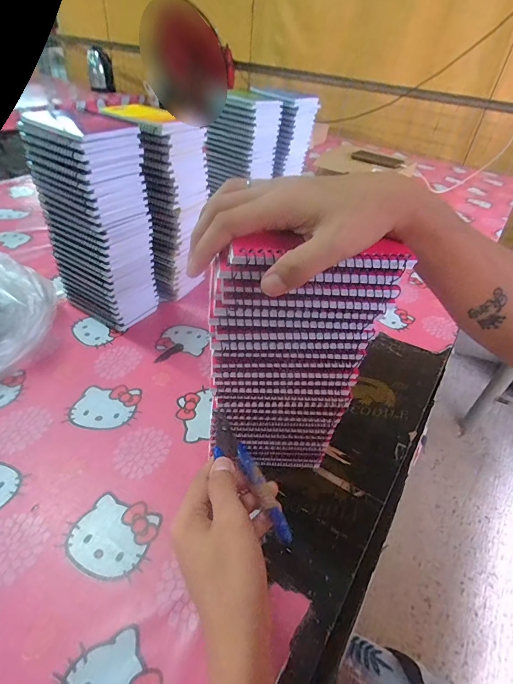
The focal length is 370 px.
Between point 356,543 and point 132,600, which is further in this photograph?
point 356,543

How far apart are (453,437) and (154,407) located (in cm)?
160.8

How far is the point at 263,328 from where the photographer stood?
0.942 feet

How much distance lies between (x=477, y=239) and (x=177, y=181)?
0.432 m

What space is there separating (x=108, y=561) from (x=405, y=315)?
609 millimetres

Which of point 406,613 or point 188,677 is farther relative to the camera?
point 406,613

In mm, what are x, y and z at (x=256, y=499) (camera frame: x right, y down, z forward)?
(0, 141, 327)

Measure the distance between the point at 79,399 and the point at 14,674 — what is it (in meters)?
0.282

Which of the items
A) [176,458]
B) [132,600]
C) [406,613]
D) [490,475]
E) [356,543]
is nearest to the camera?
[132,600]

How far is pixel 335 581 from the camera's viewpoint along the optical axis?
0.356 m

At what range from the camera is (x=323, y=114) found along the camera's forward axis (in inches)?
78.57

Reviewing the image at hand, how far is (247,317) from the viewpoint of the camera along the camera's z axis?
0.279 meters

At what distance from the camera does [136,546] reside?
363mm

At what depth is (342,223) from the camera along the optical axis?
23.1 cm

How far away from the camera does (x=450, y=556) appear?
1265 millimetres

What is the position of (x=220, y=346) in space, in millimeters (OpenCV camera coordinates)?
(-29, 4, 295)

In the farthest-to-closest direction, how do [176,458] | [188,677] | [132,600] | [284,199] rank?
[176,458] > [132,600] > [188,677] > [284,199]

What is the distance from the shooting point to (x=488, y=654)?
106.7cm

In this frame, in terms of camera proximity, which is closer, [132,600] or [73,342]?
[132,600]

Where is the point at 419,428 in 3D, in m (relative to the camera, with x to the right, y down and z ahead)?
(0.224, 0.119, 0.501)

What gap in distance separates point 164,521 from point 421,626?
113.9 centimetres

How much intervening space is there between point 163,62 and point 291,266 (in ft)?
7.282

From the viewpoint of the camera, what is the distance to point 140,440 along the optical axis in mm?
455
